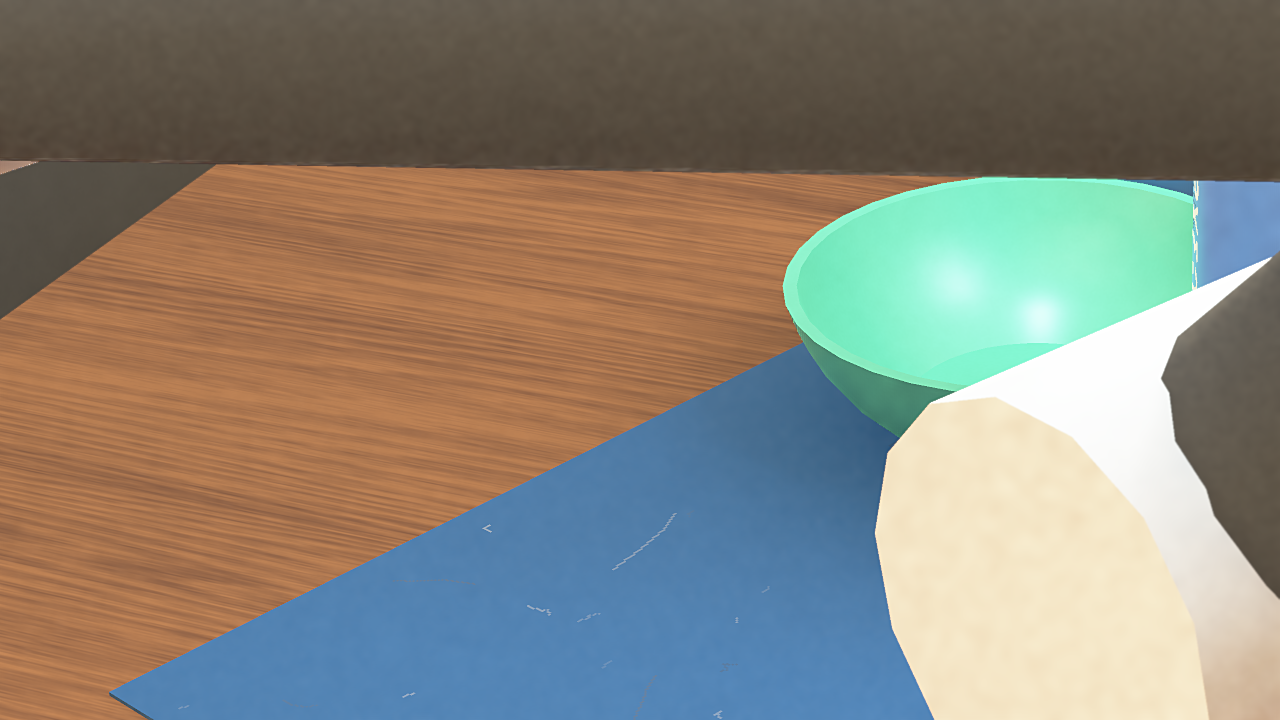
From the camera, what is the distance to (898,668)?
0.664 metres

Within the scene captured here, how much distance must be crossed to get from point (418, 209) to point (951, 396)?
1.446 feet

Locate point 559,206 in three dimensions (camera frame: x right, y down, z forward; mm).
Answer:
(-20, -39, 866)

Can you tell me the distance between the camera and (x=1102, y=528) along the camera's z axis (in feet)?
1.382

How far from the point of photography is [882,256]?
771mm

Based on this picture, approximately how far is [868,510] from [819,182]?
169mm

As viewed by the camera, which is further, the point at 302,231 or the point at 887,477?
the point at 302,231

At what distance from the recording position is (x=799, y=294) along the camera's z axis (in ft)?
2.419

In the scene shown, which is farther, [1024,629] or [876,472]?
[876,472]

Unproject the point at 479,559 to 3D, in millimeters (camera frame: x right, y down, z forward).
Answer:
(-33, 41, 711)

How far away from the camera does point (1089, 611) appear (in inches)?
16.88

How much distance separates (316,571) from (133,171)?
0.575 metres

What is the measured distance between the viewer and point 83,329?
2.692ft

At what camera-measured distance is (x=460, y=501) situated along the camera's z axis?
0.735 m

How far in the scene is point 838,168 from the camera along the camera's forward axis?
1.382 feet

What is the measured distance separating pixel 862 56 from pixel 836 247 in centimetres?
36.3

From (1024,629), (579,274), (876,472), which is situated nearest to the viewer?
(1024,629)

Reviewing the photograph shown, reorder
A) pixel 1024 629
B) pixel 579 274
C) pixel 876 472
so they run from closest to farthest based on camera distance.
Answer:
1. pixel 1024 629
2. pixel 876 472
3. pixel 579 274

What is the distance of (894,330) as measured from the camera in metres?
0.766

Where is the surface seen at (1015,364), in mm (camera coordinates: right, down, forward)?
(83, 1, 764)

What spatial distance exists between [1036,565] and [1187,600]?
27mm

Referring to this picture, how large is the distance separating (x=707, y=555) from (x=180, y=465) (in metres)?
0.127
